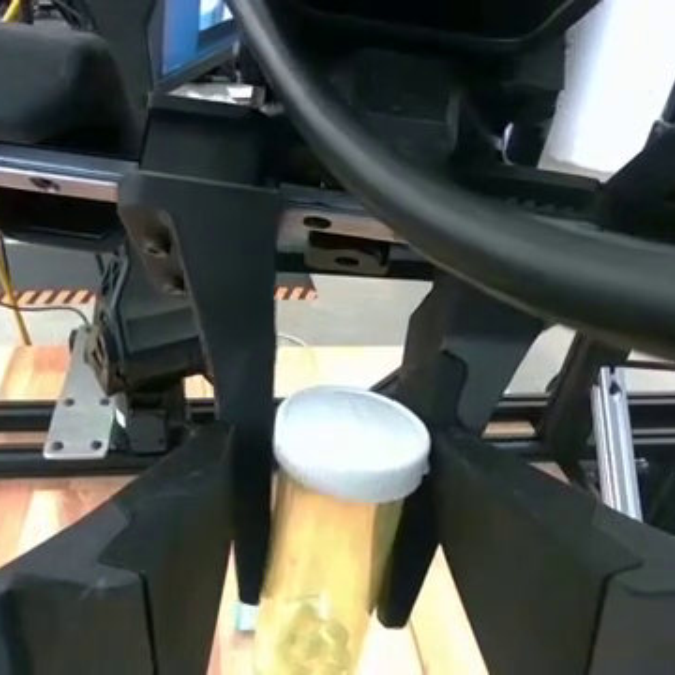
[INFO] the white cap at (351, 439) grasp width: 24mm.
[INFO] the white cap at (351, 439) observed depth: 97mm.
